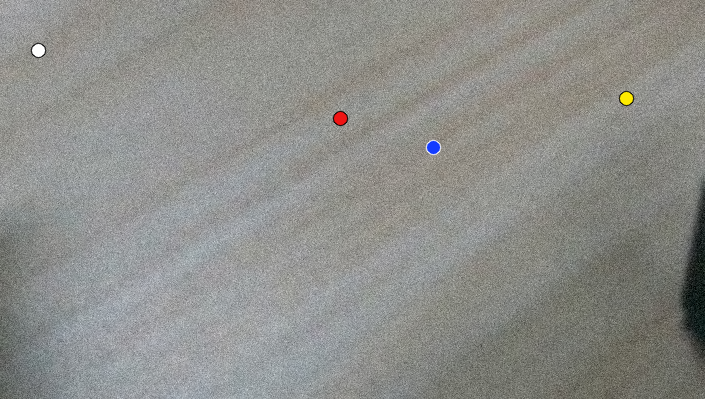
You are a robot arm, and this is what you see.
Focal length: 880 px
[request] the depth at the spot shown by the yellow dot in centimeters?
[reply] 11.9 cm
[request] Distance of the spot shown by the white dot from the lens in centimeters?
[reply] 11.1 cm
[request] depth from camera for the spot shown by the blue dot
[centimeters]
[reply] 11.3 cm
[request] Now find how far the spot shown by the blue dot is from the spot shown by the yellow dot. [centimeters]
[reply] 2.7 cm
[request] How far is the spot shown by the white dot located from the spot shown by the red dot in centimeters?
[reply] 4.1 cm
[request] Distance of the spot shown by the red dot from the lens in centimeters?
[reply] 11.3 cm
